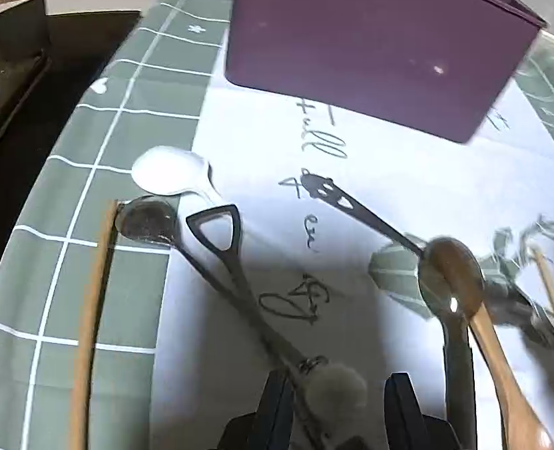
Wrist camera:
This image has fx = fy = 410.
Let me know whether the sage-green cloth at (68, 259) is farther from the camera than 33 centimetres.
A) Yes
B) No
B)
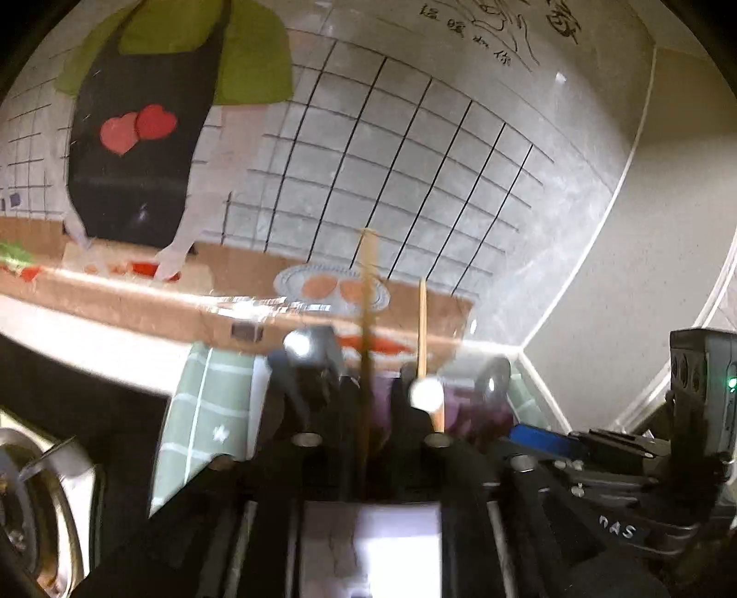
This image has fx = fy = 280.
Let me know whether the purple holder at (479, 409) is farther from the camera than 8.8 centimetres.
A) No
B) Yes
B)
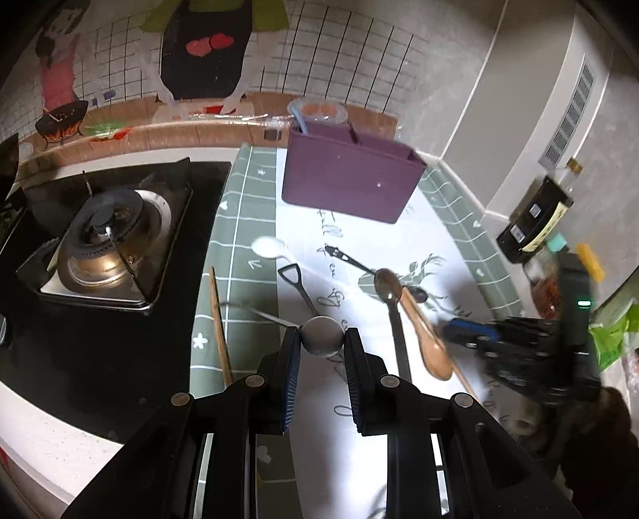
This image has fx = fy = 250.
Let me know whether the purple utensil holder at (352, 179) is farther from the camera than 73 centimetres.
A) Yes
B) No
B)
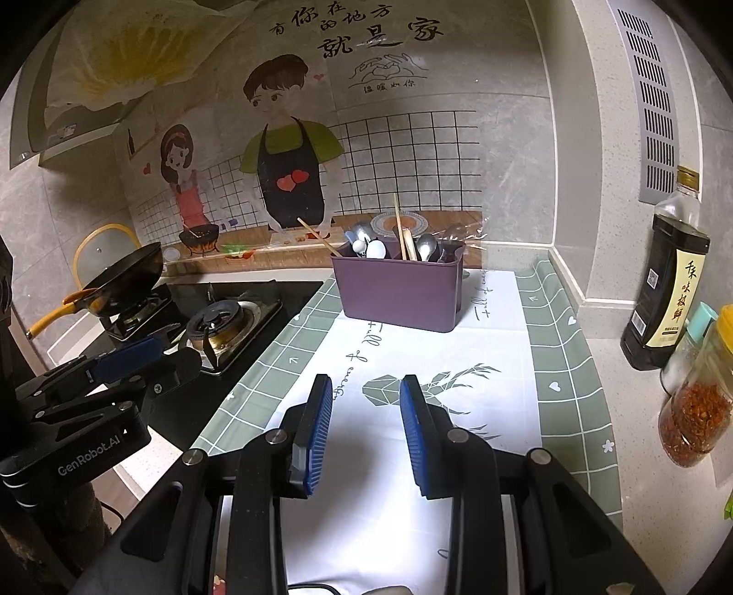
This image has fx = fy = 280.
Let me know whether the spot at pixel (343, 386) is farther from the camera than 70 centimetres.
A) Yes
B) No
B)
